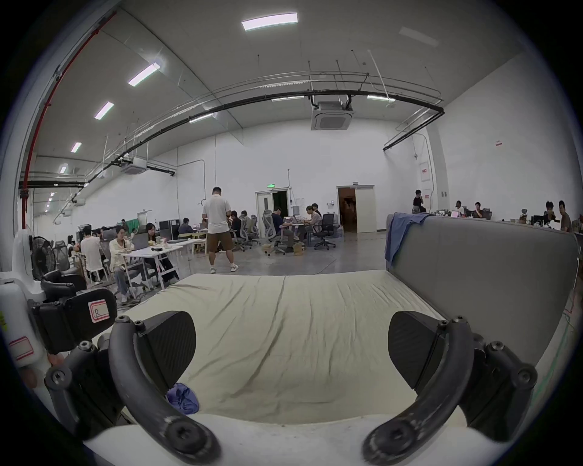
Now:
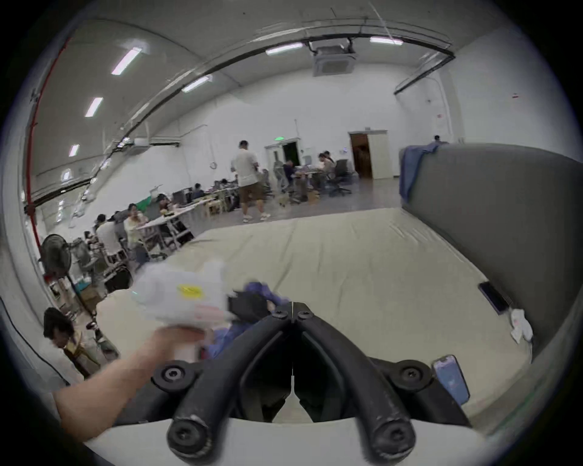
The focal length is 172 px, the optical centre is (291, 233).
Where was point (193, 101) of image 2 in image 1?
[195, 134]
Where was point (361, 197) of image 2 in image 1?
[345, 252]
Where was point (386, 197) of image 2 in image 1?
[369, 254]
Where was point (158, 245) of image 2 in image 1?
[140, 275]
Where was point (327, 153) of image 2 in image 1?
[315, 206]
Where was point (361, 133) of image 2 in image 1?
[349, 187]
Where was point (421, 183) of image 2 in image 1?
[407, 250]
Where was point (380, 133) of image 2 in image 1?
[366, 188]
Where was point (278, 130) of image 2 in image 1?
[270, 177]
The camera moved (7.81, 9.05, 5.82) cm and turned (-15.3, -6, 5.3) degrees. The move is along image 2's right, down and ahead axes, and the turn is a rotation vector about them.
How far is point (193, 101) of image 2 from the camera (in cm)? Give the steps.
In image 1: (195, 134)
Lens distortion: too large to triangulate
Depth ≈ 555.2 cm
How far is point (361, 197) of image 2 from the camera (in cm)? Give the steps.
In image 1: (345, 252)
Lens distortion: small
Corrected for the turn = (345, 252) rotated by (15.3, 6, -5.3) degrees = (366, 199)
Shift in x = 366 - 361 = 5 px, too small to triangulate
Depth ≈ 404.9 cm
